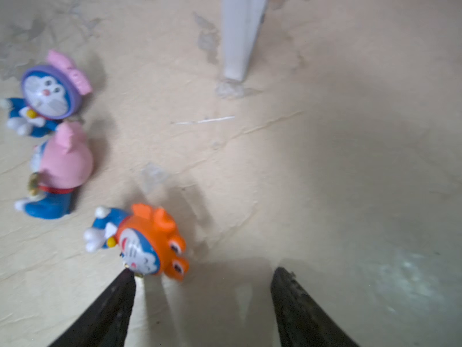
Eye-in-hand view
Operator: In a sideways sweep starting at the far right edge of the camera view, does the gripper line up with the pink-hooded figurine @ [61, 163] before or after its current spot?
Robot: after
Operator: Switching this landscape shot to portrait by rotating it 90 degrees to the right, is the pink-hooded figurine @ [61, 163] below or above the orange-hooded figurine @ [146, 235]?
Robot: above
Operator: If the photo were rotated 90 degrees clockwise, which would be further left: the pink-hooded figurine @ [61, 163] or the orange-hooded figurine @ [146, 235]?
Robot: the orange-hooded figurine
